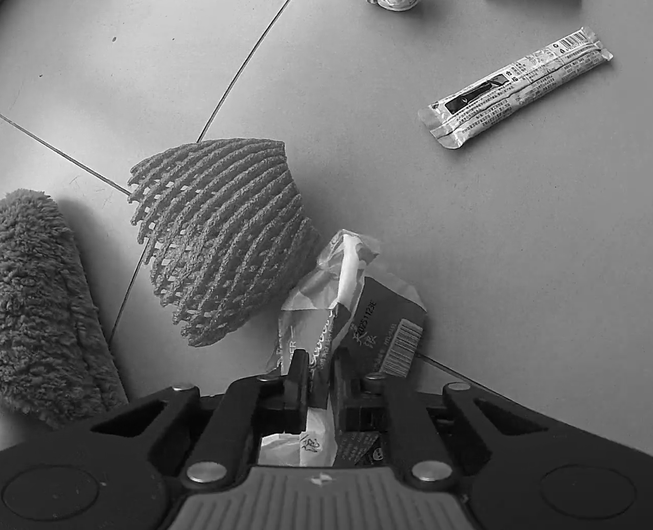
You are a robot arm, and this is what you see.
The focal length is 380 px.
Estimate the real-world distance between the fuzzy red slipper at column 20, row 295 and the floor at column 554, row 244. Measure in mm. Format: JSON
{"estimate_mm": 318}
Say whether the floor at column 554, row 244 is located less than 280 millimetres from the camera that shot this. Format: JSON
{"estimate": true}
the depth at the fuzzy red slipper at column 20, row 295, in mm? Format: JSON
{"estimate_mm": 174}
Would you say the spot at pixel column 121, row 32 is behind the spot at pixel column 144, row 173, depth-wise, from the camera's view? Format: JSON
{"estimate": true}
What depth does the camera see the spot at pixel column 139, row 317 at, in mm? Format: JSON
{"estimate_mm": 238}
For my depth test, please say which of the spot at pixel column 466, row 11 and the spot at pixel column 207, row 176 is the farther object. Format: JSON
{"estimate": "spot at pixel column 466, row 11"}
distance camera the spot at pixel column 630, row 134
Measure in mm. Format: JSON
{"estimate_mm": 191}
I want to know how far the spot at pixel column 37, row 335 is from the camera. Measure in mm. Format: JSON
{"estimate_mm": 173}
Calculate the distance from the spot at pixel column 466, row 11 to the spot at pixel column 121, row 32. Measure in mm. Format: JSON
{"estimate_mm": 276}
